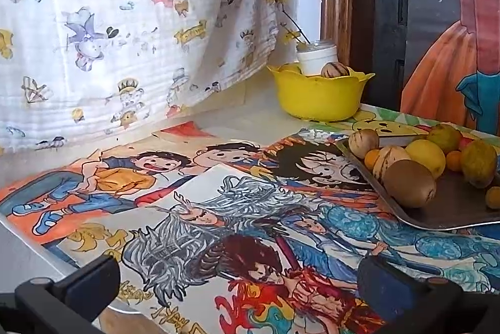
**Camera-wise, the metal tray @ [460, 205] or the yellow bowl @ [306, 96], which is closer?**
metal tray

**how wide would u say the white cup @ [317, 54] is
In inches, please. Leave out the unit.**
3.0

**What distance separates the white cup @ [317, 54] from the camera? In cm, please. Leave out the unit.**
66.9

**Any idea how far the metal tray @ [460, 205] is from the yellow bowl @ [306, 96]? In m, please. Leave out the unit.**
0.373

